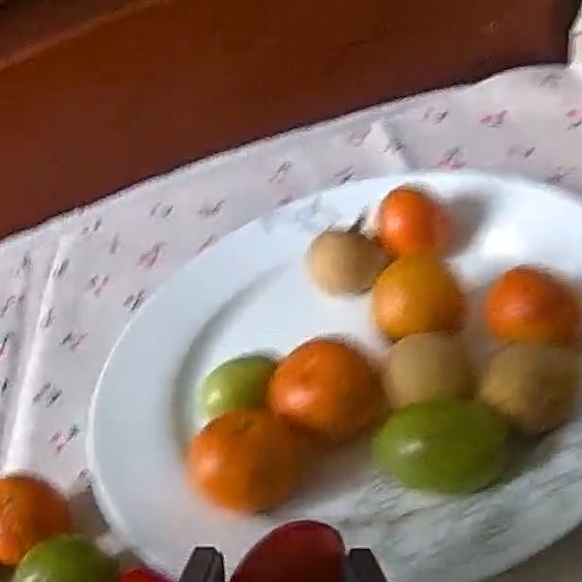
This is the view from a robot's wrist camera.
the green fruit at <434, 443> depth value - 201 mm.
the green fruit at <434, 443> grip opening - 25 mm.
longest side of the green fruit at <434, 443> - 37 mm.
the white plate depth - 310 mm.
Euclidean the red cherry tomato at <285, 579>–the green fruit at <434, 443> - 76 mm.
